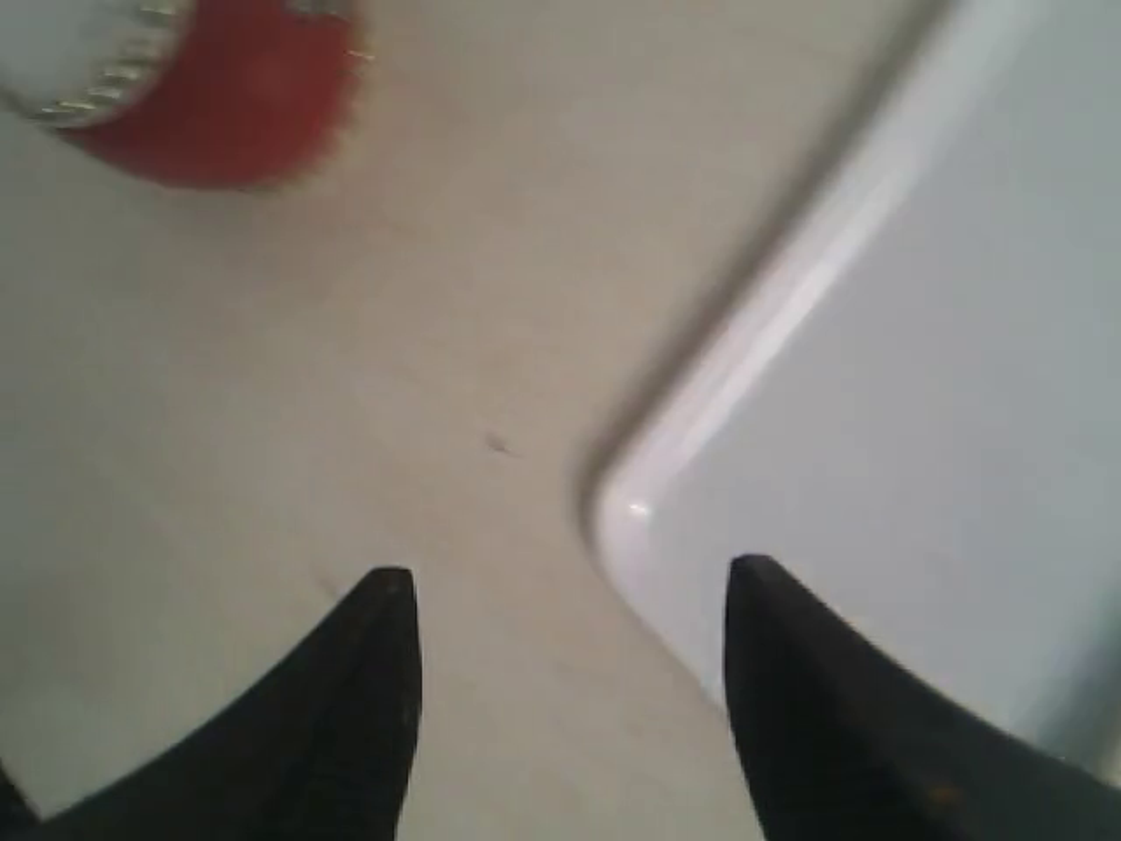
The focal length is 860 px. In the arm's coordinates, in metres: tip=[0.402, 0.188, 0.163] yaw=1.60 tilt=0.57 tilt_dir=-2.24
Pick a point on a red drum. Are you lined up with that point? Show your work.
Red drum: at (184, 91)
Spot straight below the gripper: (799, 493)
Offset right in the picture ~ -0.194 m
Offset up in the picture ~ 0.132 m
Picture right, in the arm's axes = (cos(yaw), sin(yaw)) = (cos(1.60), sin(1.60)) = (-0.029, 1.000)
Picture up, in the arm's axes = (-sin(yaw), cos(yaw)) = (-1.000, -0.029)
Move = offset right * picture right + offset up * picture up = -0.194 * (-0.029, 1.000) + 0.132 * (-1.000, -0.029) = (-0.126, -0.198) m
Goal = tip + move = (0.402, 0.188) + (-0.126, -0.198) = (0.276, -0.010) m
Length of the move = sqrt((-0.126)**2 + (-0.198)**2) = 0.235 m
Lined up (within 0.02 m)? 0.235 >= 0.02, so no
